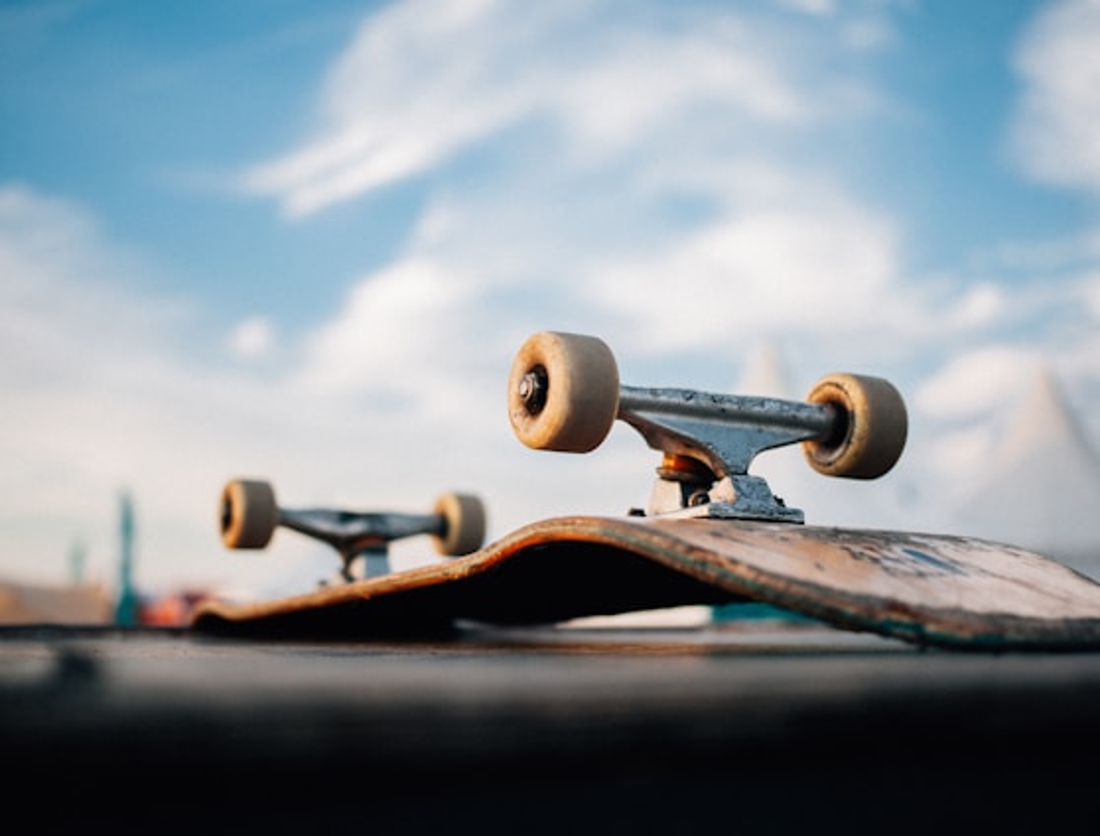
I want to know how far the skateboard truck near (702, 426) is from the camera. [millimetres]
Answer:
Around 800 mm
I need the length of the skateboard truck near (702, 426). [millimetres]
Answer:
Around 186 mm
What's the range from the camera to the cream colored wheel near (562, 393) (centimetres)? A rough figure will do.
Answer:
Around 74 cm
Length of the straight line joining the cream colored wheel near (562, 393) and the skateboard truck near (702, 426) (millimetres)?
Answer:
Around 88 mm
